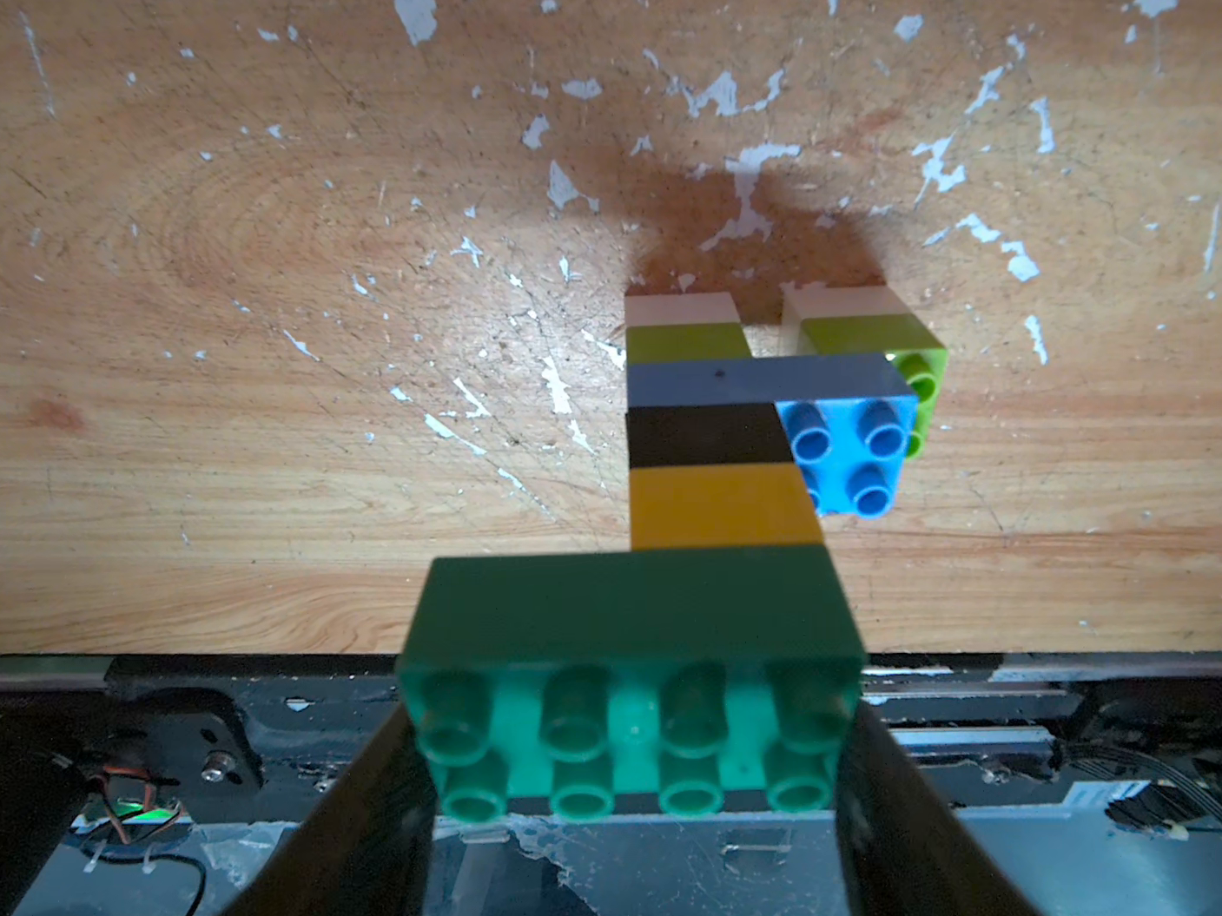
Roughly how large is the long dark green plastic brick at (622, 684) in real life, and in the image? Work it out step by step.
Real size ≈ 6.0 cm
Edges: (404, 692), (857, 676)
Size in the image = √((857 − 404)² + (692 − 676)²) = 453 px
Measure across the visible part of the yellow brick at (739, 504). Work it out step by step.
Real size ≈ 3.0 cm
Edges: (631, 509), (811, 502)
Size in the image = √((811 − 631)² + (509 − 502)²) = 180 px
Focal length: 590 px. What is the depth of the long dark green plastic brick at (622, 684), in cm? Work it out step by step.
Depth = focal length × real size ÷ size in the image = 590 × 6.0 ÷ 453 = 7.8 cm
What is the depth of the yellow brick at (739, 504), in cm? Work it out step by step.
Depth = focal length × real size ÷ size in the image = 590 × 3.0 ÷ 180 = 9.8 cm
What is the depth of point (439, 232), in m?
0.164
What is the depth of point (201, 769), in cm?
28.0
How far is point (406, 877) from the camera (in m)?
0.082
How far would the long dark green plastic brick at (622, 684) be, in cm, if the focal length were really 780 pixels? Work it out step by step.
Depth = focal length × real size ÷ size in the image = 780 × 6.0 ÷ 453 = 10.3 cm
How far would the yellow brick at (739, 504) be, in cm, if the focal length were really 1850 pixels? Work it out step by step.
Depth = focal length × real size ÷ size in the image = 1850 × 3.0 ÷ 180 = 30.8 cm
